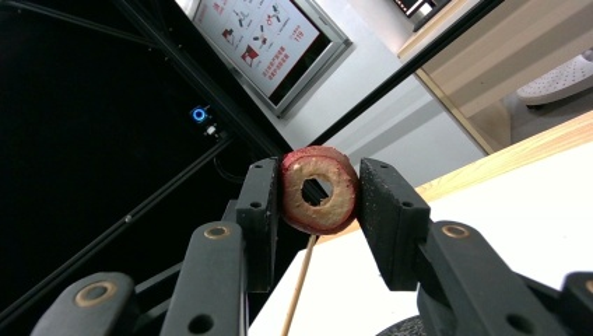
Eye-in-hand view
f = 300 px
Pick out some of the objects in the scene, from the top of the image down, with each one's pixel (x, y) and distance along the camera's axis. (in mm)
wall-mounted display screen: [277, 49]; 1674 mm
white perforated chair: [575, 76]; 1485 mm
camera with blue light: [200, 115]; 1653 mm
black textured object: [256, 205]; 95 mm
black textured object: [393, 219]; 94 mm
black textured object: [207, 298]; 62 mm
black textured object: [98, 303]; 64 mm

